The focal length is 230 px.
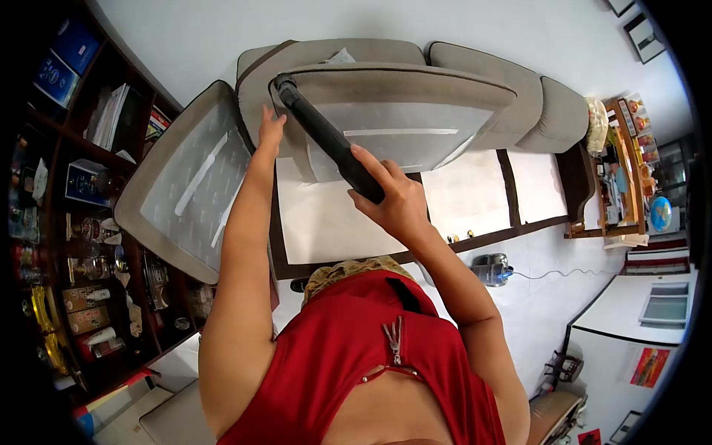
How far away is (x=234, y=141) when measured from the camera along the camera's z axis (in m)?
1.001

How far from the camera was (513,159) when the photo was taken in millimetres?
1382

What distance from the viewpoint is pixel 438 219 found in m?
1.274

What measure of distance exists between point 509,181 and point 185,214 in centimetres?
193.9

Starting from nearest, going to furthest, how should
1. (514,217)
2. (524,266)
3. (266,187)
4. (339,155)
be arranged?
(339,155) → (266,187) → (514,217) → (524,266)

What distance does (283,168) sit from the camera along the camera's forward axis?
1223 mm

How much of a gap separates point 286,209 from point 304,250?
0.236m

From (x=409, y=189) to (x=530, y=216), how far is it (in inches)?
62.91

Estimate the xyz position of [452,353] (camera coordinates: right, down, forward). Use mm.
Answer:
(130, 194, 244)

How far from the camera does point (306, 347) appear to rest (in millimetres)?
221

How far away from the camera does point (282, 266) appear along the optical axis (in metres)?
1.114

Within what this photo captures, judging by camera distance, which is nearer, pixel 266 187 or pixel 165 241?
pixel 266 187

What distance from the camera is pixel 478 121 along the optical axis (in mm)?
682

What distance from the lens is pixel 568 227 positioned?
1.621m

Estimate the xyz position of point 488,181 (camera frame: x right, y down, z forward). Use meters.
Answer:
(0.891, -0.199, 1.354)

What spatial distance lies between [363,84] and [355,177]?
336mm

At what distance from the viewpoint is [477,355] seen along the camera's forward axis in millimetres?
261

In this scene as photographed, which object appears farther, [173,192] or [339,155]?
[173,192]

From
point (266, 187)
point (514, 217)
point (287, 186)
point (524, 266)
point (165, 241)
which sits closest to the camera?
point (266, 187)

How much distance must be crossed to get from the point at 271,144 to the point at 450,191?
1165mm

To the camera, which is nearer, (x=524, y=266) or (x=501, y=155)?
(x=501, y=155)

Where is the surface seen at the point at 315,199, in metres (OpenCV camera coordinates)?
(-0.218, -0.058, 1.190)

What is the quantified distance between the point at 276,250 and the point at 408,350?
99.0 cm
